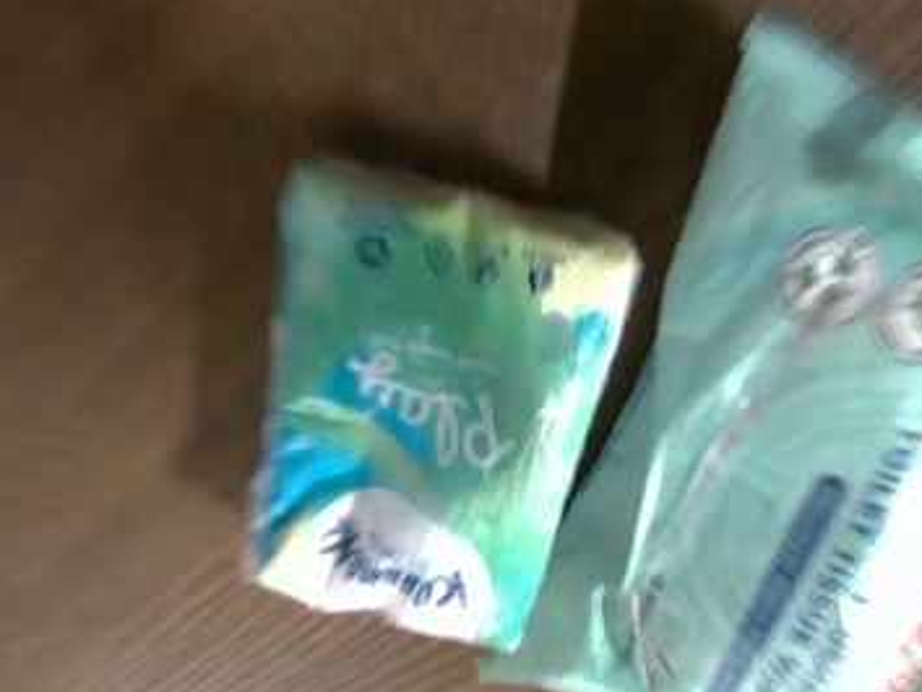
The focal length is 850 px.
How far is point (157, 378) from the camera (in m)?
0.163
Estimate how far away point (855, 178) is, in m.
0.121
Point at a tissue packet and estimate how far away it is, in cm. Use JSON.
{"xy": [454, 303], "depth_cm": 12.4}
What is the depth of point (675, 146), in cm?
14.8
